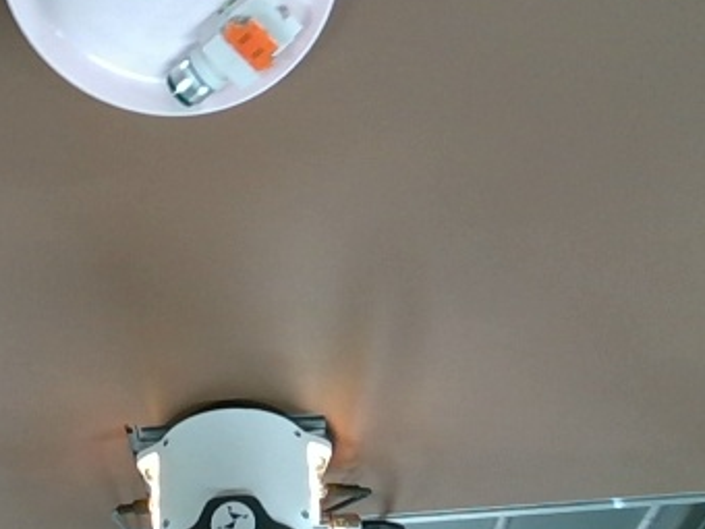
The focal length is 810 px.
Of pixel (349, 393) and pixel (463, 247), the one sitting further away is pixel (349, 393).
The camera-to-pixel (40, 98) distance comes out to 0.488 m.
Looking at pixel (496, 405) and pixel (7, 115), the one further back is pixel (496, 405).
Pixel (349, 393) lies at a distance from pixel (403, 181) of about 0.239 m.
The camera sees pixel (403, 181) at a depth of 0.579 m.
